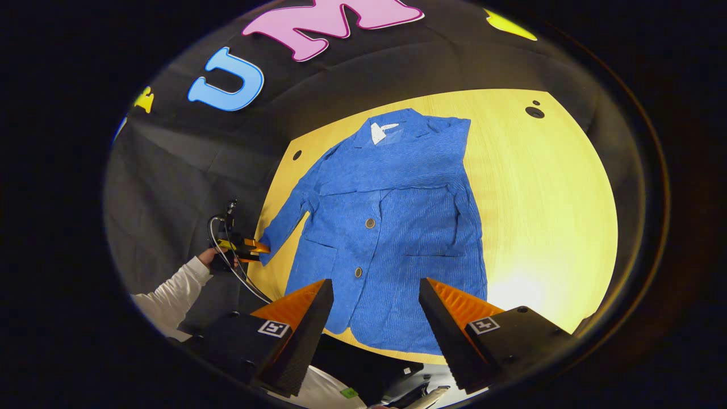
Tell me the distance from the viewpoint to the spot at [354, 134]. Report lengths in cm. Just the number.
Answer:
53.2
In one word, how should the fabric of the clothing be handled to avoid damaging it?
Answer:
Gently
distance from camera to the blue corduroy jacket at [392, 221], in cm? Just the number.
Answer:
35.5
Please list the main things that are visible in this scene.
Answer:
Jacket, table, grippers, a person's arm, colourful letters, dark backdrop.
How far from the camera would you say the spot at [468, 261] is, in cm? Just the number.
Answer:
25.1
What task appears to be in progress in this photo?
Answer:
A garment appears to be being arranged or folded on a table with grippers.
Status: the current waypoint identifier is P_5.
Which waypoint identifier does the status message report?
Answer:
The reported waypoint identifier is P_5.
